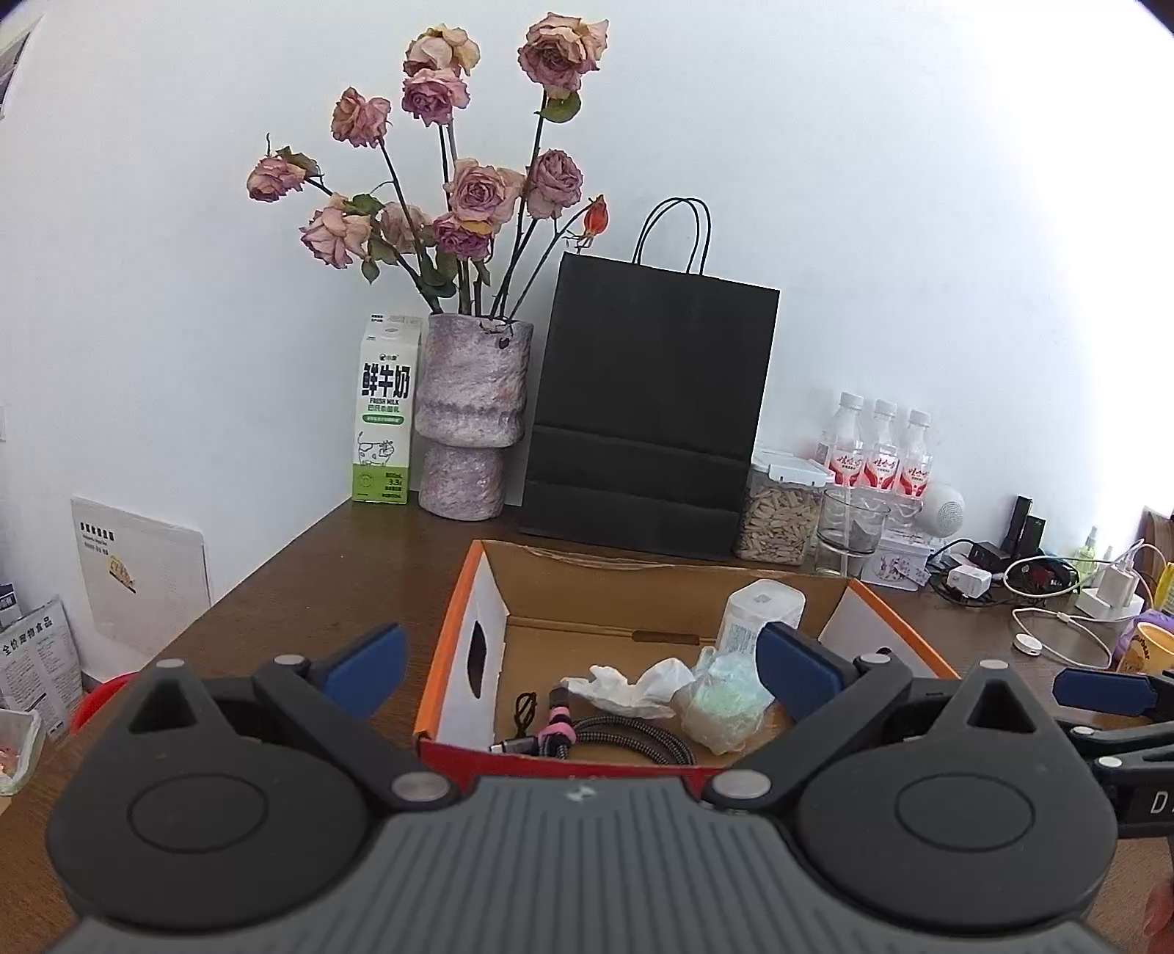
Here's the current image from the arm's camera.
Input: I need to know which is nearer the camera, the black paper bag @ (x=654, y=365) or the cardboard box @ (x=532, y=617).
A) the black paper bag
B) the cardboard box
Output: B
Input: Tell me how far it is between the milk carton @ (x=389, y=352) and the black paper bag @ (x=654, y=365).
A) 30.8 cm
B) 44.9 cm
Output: A
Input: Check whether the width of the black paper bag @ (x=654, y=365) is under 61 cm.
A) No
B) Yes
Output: B
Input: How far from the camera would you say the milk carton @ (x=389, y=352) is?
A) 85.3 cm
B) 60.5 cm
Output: B
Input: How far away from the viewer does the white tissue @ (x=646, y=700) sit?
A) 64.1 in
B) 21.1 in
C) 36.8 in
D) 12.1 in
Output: D
